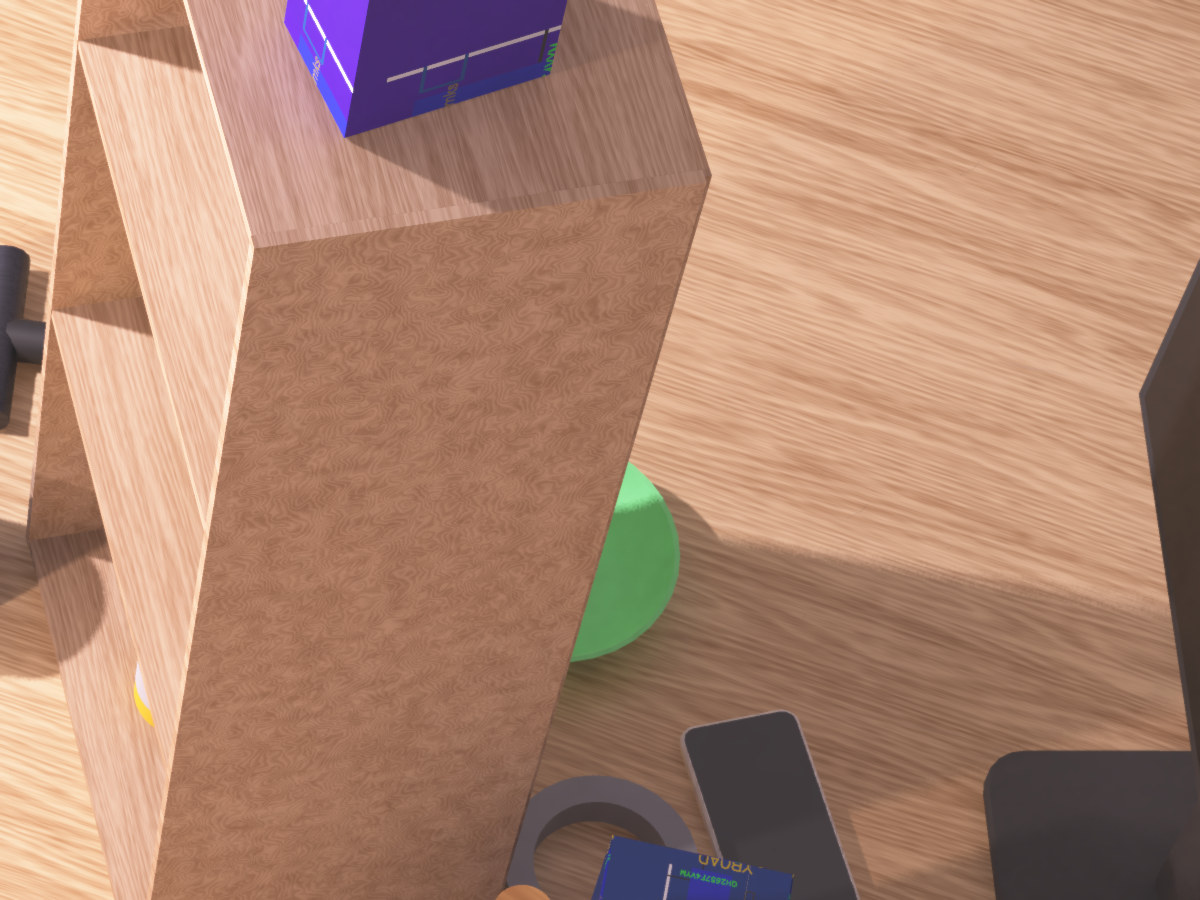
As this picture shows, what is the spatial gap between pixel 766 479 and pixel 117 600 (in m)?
0.39

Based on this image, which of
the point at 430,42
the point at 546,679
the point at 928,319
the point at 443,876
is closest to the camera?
the point at 430,42

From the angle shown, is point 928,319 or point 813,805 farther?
point 928,319

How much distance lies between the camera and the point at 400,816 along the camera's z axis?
103.73 inches

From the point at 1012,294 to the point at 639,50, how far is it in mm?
893

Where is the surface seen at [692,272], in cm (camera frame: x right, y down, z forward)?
(5.5, -10.5, 303.1)

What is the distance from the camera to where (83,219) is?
259.2 cm

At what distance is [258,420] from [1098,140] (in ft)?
3.31

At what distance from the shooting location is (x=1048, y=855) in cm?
285.3

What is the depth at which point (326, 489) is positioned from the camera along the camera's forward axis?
2312mm

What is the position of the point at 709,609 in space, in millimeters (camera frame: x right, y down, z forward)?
(63, 91, 2914)

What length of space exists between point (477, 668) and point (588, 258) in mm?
372

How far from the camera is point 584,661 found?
9.465ft

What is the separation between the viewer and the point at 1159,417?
281.8 centimetres

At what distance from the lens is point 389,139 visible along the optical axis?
215.5 cm

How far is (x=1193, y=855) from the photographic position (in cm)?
277.8

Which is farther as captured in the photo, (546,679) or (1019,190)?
(1019,190)

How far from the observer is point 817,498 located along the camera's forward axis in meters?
2.96

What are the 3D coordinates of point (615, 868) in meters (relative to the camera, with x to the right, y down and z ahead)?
(0.008, 0.215, 2.625)

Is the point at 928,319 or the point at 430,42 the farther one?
the point at 928,319

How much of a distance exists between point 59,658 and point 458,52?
790mm

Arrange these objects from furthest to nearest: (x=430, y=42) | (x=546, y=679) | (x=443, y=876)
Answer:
(x=443, y=876), (x=546, y=679), (x=430, y=42)

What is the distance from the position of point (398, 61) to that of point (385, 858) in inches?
26.48
